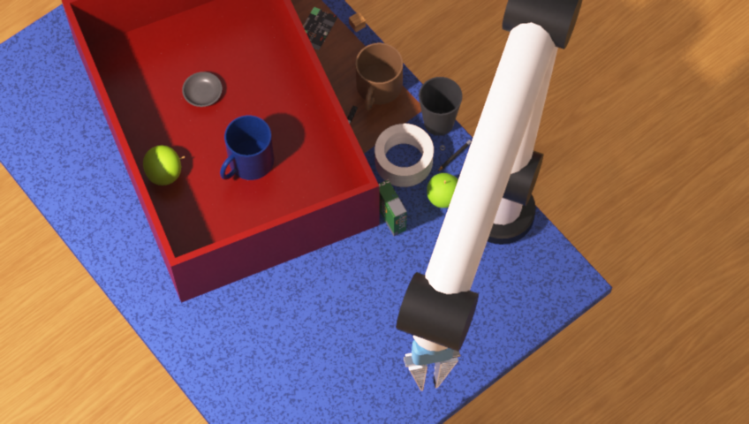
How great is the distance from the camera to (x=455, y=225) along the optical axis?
9.137 feet

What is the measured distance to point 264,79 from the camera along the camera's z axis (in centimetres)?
343.0

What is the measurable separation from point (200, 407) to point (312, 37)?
0.80 meters

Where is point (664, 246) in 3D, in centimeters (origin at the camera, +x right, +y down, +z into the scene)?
(70.2, 8.2, 421.9)

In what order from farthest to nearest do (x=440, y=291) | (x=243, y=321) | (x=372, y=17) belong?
(x=372, y=17), (x=243, y=321), (x=440, y=291)

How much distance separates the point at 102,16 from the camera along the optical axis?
3.40 metres

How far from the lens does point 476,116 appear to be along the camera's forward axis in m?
4.37

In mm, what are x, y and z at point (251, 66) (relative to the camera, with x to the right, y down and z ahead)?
(-243, -287, 3443)

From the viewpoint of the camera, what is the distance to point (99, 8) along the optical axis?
3.37 meters

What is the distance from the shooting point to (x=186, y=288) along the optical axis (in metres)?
3.19

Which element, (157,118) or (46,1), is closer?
(157,118)

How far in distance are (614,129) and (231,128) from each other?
137.2 cm

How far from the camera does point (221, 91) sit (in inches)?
133.85

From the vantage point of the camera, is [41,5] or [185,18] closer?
[185,18]

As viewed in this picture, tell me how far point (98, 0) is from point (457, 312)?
1.05 meters

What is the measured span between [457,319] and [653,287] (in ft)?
4.97

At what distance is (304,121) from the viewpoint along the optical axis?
3.39m

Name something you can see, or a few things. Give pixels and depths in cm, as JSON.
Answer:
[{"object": "cup", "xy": [440, 104], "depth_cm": 338.3}, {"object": "mug", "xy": [379, 74], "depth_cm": 343.2}]
